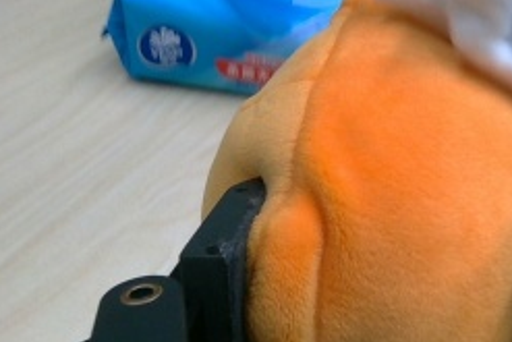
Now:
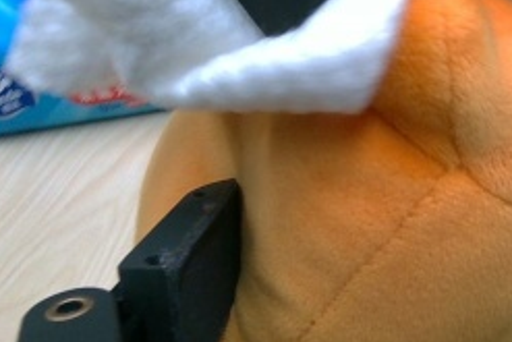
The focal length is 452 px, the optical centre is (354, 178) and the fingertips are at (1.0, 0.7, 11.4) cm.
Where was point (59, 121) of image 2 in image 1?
[198, 82]
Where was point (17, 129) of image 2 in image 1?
[158, 78]
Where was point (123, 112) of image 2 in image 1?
[250, 92]
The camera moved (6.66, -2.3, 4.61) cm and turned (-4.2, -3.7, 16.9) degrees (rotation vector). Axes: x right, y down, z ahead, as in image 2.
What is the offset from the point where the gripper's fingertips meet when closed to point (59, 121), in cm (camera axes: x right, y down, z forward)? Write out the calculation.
Same point in image 1: (198, 82)
Lens distortion: small
Without the rotation = (198, 82) rotated by (4.2, 3.7, -16.9) degrees = (202, 95)
Parallax in x = 202 - 59 = 143 px
Pixels from centre = 202 - 354 = -152 px
Depth = (focal length × move right - pixels from centre × move ahead) / parallax = (452 × 6.66 - (-152) × 4.61) / 143 = (3010.32 - (-700.72)) / 143 = 3711.04 / 143 = 26.0 cm
Right of the camera ≈ -17.2 cm
Down from the camera ≈ -3.3 cm
Offset = (right, down, depth) - fingertips = (-17.2, -3.3, 26.0) - (1.0, 0.7, 11.4) = (-18.2, -4.0, 14.6) cm
Between the fingers? no
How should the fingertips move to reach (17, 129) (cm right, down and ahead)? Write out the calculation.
Same point in image 1: (158, 78)
Lens distortion: small
Without the rotation = (158, 78) rotated by (4.2, 3.7, -16.9) degrees = (164, 103)
Parallax in x = 164 - 17 = 147 px
Pixels from centre = 164 - 354 = -190 px
Depth = (focal length × move right - pixels from centre × move ahead) / parallax = (452 × 6.66 - (-190) × 4.61) / 147 = (3010.32 - (-875.9)) / 147 = 3886.22 / 147 = 26.4 cm
Right of the camera ≈ -19.9 cm
Down from the camera ≈ -2.9 cm
Offset = (right, down, depth) - fingertips = (-19.9, -2.9, 26.4) - (1.0, 0.7, 11.4) = (-20.9, -3.6, 15.0) cm
Between the fingers? no
